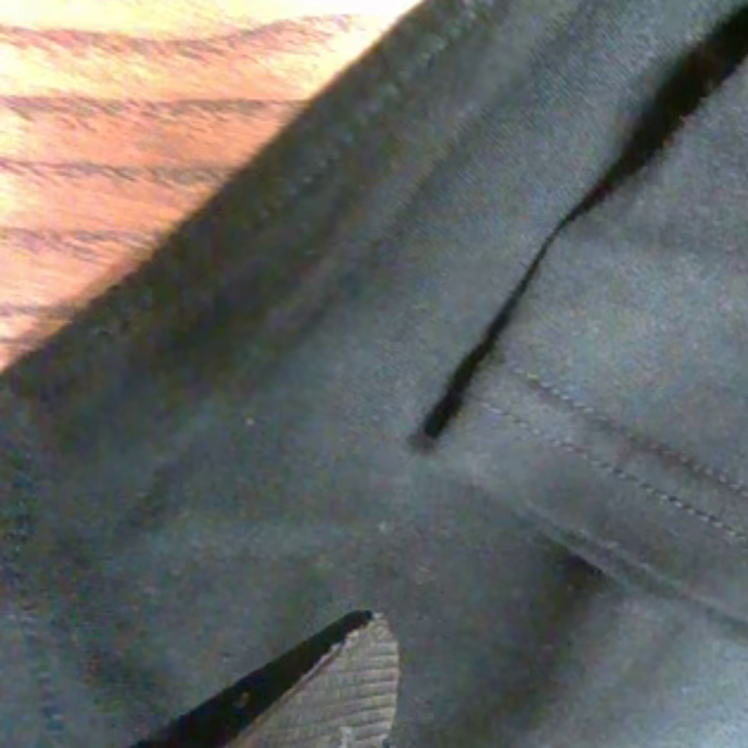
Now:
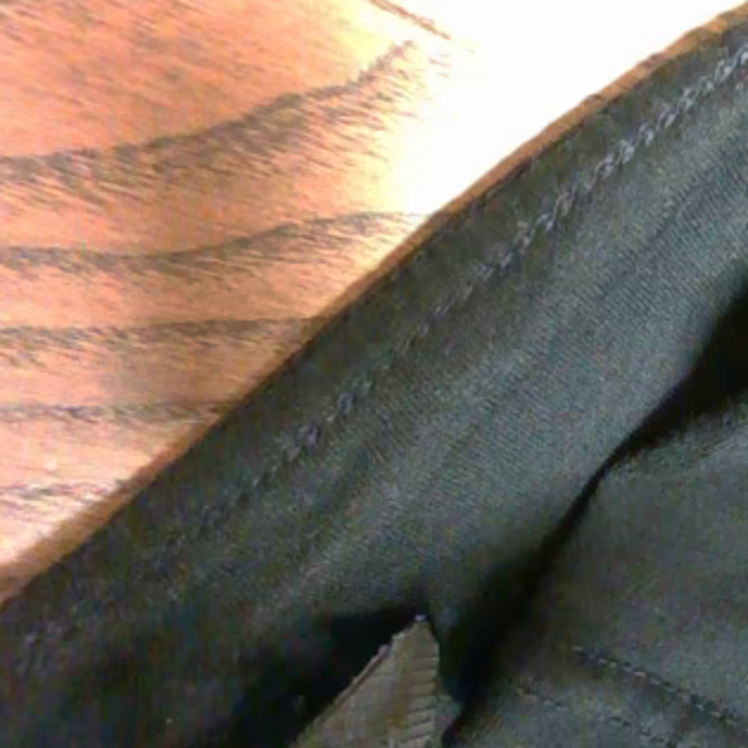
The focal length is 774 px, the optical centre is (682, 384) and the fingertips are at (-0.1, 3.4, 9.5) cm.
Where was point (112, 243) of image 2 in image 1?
[143, 30]
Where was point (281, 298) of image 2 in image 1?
[280, 82]
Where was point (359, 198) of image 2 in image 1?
out of view
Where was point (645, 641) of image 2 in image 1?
[593, 383]
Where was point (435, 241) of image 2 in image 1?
[403, 25]
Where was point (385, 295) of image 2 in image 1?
[361, 69]
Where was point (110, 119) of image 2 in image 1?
out of view
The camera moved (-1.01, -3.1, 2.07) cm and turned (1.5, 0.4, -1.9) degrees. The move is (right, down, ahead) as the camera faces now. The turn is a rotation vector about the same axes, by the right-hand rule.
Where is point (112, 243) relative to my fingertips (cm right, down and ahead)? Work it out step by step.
Match in image 1: (143, 30)
Lens distortion: small
Without the rotation = (143, 30) rotated by (-1.5, -0.4, 1.9) degrees = (153, 35)
Disparity in y = 35 − 243 = -208 px
Pixels from centre = 35 − 384 = -349 px
Depth = (focal length × move down − pixels from centre × move ahead) ÷ disparity = (774 × (-3.1) − (-349) × 2.07) ÷ (-208) = (-2399.4 − (-722.43)) ÷ (-208) = -1676.97 ÷ (-208) = 8.1 cm
Right of the camera = (x − centre x) × depth ÷ focal length = (112 − 682) × 8.1 ÷ 774 = -6.0 cm
Down from the camera = (y − centre y) × depth ÷ focal length = (243 − 384) × 8.1 ÷ 774 = -1.5 cm
Offset = (right, down, depth) − fingertips = (-6.0, -1.5, 8.1) − (-0.1, 3.4, 9.5) = (-5.9, -4.9, -1.4) cm
Between the fingers? no
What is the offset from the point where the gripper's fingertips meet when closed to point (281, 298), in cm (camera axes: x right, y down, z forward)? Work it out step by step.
Match in image 1: (280, 82)
Lens distortion: small
Without the rotation = (280, 82) rotated by (-1.5, -0.4, 1.9) degrees = (287, 91)
Disparity in y = 91 − 298 = -207 px
Pixels from centre = 91 − 384 = -293 px
Depth = (focal length × move down − pixels from centre × move ahead) ÷ disparity = (774 × (-3.1) − (-293) × 2.07) ÷ (-207) = (-2399.4 − (-606.51)) ÷ (-207) = -1792.89 ÷ (-207) = 8.7 cm
Right of the camera = (x − centre x) × depth ÷ focal length = (281 − 682) × 8.7 ÷ 774 = -4.5 cm
Down from the camera = (y − centre y) × depth ÷ focal length = (298 − 384) × 8.7 ÷ 774 = -1.0 cm
Offset = (right, down, depth) − fingertips = (-4.5, -1.0, 8.7) − (-0.1, 3.4, 9.5) = (-4.4, -4.4, -0.8) cm
Between the fingers? no
